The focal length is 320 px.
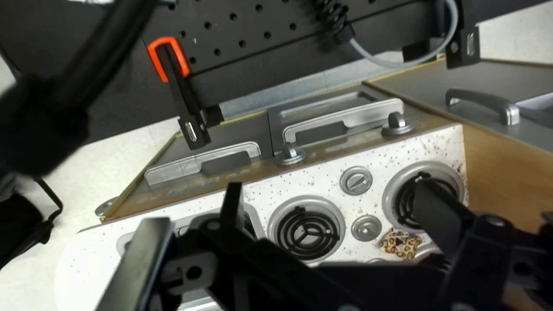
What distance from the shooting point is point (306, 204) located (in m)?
0.543

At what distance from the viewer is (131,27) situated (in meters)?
0.303

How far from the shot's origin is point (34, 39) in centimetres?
31.3

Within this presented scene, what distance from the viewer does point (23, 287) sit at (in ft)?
4.389

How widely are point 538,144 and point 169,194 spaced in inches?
22.46

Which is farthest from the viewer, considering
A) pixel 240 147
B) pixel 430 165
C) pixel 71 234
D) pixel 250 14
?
pixel 71 234

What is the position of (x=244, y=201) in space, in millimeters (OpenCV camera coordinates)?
(-54, 77, 545)

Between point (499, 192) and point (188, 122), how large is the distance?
0.448 m

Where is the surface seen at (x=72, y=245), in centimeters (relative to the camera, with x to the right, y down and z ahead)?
(-36.7, 16.1, 57.3)

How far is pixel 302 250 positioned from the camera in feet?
1.853

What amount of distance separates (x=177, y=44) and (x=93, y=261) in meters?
0.472

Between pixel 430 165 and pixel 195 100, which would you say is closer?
pixel 195 100

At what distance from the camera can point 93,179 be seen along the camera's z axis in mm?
1193

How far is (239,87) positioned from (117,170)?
103.0 centimetres

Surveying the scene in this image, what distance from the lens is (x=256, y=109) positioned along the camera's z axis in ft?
3.757

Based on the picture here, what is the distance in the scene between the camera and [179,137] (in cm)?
109.4

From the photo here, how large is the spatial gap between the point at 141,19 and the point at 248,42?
10.3 centimetres

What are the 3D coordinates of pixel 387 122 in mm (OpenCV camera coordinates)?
(203, -62, 581)

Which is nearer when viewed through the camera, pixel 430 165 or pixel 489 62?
pixel 430 165

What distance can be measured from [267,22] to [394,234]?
0.433m

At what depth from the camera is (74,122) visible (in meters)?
0.333

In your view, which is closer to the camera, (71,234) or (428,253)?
(428,253)

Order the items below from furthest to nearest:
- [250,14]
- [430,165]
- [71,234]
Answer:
[71,234]
[430,165]
[250,14]
